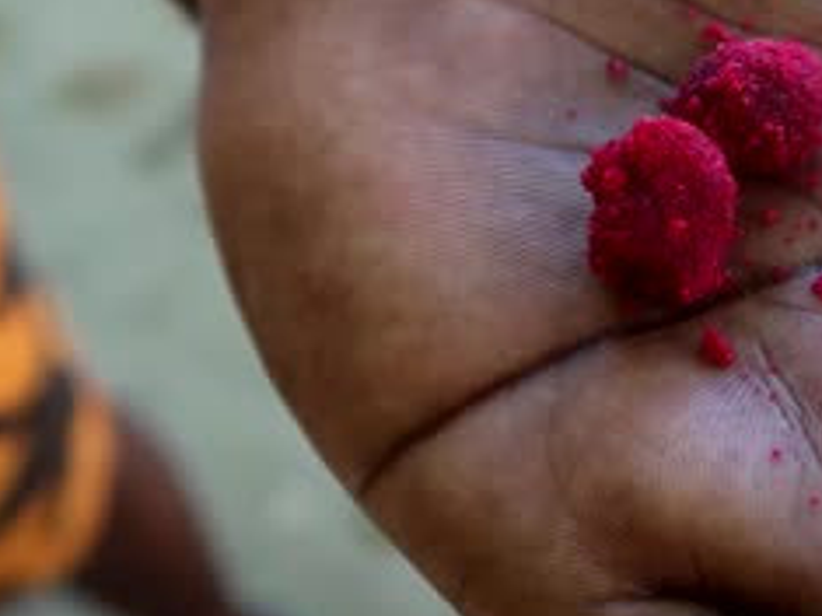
[INFO] breadth of the red candy-coated fruit at (662, 211) (mm): 13
